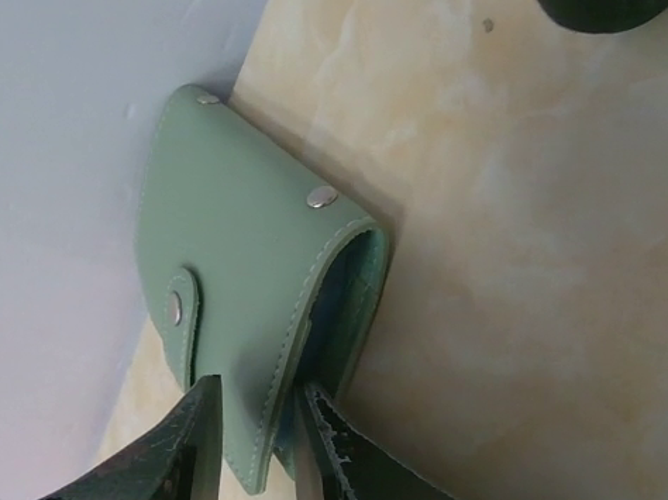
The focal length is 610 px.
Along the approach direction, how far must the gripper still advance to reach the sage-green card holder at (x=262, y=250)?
2.1 centimeters.
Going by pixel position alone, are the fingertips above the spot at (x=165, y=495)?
Yes.
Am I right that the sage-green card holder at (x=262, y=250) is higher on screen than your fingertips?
Yes.
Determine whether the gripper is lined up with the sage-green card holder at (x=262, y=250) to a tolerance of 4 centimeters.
Yes.
